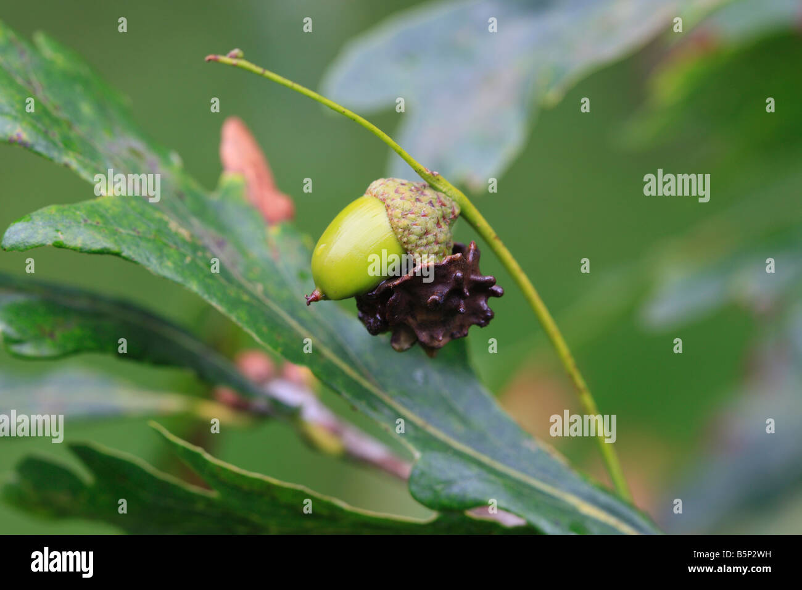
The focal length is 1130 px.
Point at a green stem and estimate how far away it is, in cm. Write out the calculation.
Position in the image: (482, 229)
Edges: (238, 50), (630, 499)
Span in the image = √((630 − 238)² + (499 − 50)²) = 596 px
Actual span ≈ 8.9 cm
Depth = focal length × actual span / span in the image = 1130 × 8.9 / 596 = 16.9 cm
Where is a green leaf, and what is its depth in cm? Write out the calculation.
Position in the image: (199, 505)
Edges: (7, 485), (528, 529)
Span in the image = √((528 − 7)² + (529 − 485)²) = 523 px
Actual span ≈ 8.5 cm
Depth = focal length × actual span / span in the image = 1130 × 8.5 / 523 = 18.4 cm
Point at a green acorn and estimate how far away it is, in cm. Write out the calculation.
Position in the image: (380, 236)
Edges: (306, 295), (448, 197)
Span in the image = √((448 − 306)² + (295 − 197)²) = 173 px
Actual span ≈ 2.5 cm
Depth = focal length × actual span / span in the image = 1130 × 2.5 / 173 = 16.3 cm
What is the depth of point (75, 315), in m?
0.18
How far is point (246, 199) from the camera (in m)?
0.20
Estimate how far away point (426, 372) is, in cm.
18.7
